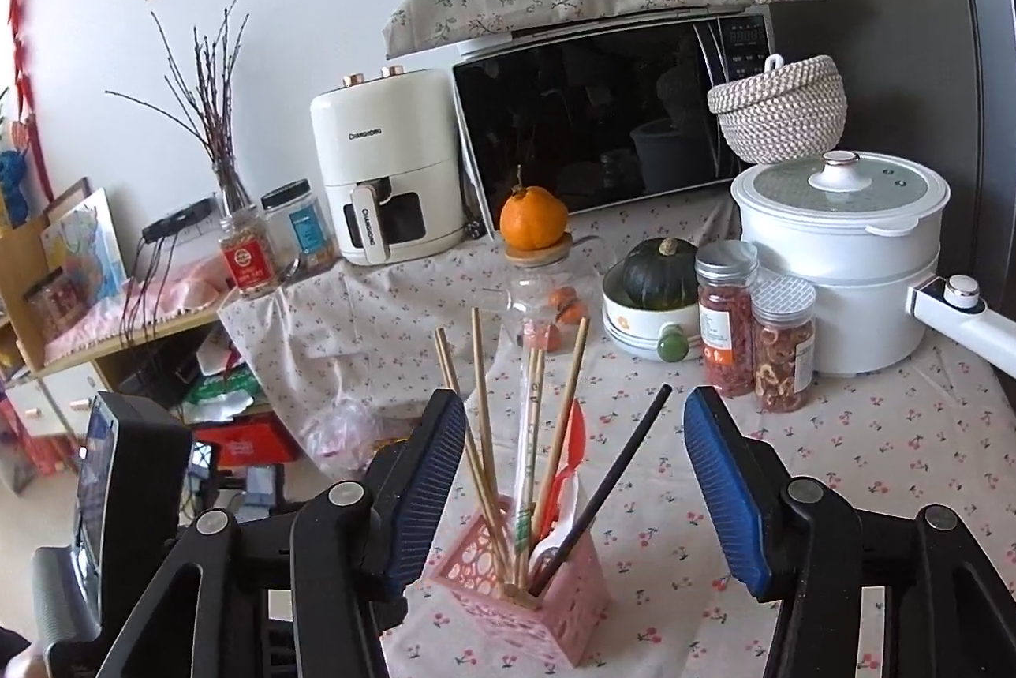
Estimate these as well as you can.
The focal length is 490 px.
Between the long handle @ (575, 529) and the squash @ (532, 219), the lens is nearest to the long handle.
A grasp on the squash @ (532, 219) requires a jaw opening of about eight centimetres.
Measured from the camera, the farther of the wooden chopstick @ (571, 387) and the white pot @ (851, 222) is the white pot.
